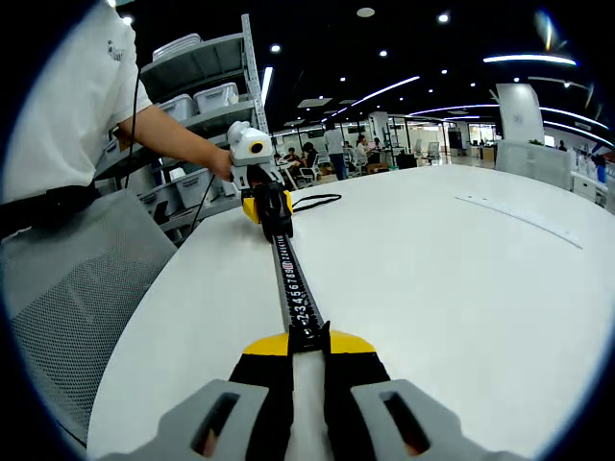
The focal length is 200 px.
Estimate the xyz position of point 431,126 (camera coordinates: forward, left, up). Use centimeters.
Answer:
(497.9, -390.6, 359.5)

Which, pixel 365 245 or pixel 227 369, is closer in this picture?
pixel 227 369

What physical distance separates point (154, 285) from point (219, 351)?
8.05 inches

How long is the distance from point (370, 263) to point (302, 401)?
146 millimetres

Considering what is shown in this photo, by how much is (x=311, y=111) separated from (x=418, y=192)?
6.175 metres

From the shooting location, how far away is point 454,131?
4.566m

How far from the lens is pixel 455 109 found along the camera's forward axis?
167.42 inches

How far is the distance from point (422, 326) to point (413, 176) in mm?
620

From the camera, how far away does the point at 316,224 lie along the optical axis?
335mm

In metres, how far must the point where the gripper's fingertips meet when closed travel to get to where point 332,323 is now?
0.017

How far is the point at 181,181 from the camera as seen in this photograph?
44.93 inches

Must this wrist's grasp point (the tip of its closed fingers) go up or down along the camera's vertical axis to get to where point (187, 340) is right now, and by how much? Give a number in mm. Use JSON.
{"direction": "down", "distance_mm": 26}

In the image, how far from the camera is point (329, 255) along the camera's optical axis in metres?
0.229

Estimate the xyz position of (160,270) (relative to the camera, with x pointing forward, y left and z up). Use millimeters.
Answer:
(310, 287, -62)

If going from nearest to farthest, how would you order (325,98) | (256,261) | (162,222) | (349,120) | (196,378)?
(196,378) → (256,261) → (162,222) → (325,98) → (349,120)

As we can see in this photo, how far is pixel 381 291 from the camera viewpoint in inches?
6.17

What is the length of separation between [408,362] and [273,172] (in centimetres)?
36.4

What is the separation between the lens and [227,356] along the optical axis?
11.9 cm

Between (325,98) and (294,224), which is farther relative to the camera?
(325,98)

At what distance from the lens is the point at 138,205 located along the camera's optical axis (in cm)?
31.6

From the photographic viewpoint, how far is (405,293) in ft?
0.481

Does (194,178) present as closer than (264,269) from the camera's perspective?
No

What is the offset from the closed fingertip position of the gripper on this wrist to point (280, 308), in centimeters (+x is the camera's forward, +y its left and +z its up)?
(3.7, 3.0, 0.2)

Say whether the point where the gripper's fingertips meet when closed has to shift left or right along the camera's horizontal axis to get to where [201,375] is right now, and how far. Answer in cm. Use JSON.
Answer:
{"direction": "left", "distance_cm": 8.0}

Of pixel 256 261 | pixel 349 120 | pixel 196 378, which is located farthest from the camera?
pixel 349 120

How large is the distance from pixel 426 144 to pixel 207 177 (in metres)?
6.137

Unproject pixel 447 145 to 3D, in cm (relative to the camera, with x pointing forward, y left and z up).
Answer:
(480.6, -425.0, 287.3)
